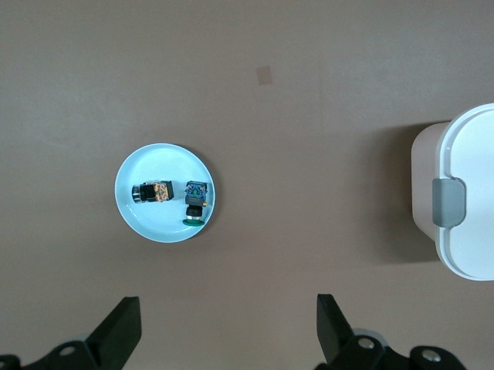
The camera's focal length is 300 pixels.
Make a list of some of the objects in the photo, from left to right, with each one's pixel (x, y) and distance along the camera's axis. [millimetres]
- light blue plate: [162, 222], 565 mm
- white plastic container: [452, 163], 375 mm

